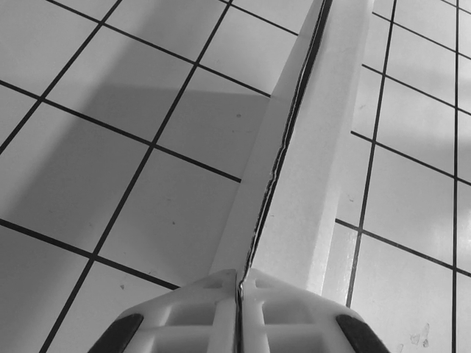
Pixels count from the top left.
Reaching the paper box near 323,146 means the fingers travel 35 mm to the right, 31 mm up and 44 mm forward.
